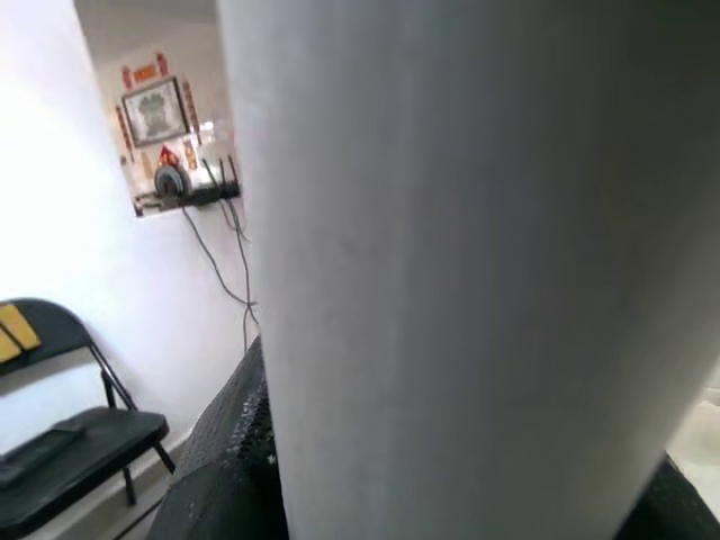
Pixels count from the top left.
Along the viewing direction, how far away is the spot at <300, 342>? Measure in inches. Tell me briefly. Close to 2.2 inches.
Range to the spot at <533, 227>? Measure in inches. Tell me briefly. Close to 1.8 inches.
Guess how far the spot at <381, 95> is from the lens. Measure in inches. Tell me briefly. 1.7 inches from the camera.
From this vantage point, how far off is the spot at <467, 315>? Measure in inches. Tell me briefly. The camera is 1.9 inches from the spot at <467, 315>.
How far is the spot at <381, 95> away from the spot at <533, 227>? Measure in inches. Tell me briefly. Around 0.8 inches, point to point.
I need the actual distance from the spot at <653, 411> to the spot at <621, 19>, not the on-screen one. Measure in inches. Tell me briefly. About 1.8 inches, straight-line.
